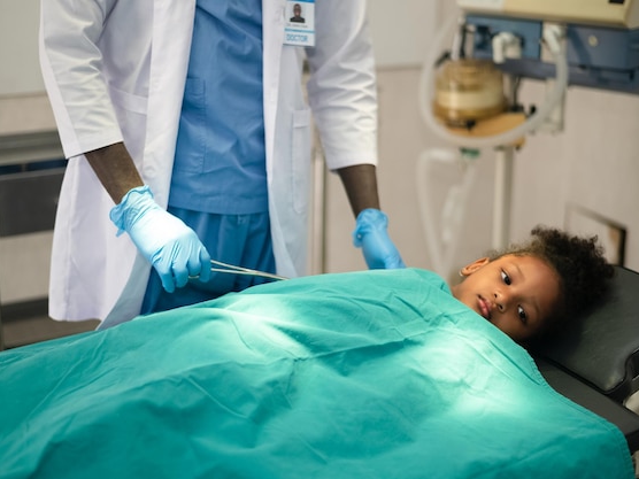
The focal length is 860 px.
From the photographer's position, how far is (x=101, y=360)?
1.35 m

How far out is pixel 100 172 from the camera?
1553 mm

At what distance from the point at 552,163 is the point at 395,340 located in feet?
6.77

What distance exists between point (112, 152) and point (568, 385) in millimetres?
926

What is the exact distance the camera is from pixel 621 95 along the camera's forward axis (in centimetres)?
289

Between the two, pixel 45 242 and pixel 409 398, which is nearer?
pixel 409 398

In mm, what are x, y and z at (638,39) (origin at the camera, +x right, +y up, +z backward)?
(806, 505, -2177)

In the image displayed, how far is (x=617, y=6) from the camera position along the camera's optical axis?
2.09 metres

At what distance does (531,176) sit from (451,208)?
67 cm

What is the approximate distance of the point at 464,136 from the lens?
2.56m

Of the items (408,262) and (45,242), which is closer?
(45,242)

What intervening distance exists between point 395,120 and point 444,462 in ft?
7.34

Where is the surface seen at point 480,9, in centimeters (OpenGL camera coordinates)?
(46, 65, -245)

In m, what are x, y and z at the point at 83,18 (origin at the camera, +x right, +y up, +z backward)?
(-0.41, 0.38, -1.48)

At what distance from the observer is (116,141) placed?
5.01 ft

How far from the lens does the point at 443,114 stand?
2.59 m

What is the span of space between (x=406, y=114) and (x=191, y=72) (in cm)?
180

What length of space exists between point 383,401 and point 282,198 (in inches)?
21.3

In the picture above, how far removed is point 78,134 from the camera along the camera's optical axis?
152cm

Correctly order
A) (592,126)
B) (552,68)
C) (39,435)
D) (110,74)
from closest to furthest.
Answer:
(39,435) → (110,74) → (552,68) → (592,126)

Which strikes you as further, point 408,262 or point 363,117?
point 408,262

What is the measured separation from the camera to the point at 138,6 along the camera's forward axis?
61.9 inches

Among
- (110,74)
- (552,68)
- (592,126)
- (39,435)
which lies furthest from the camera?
(592,126)
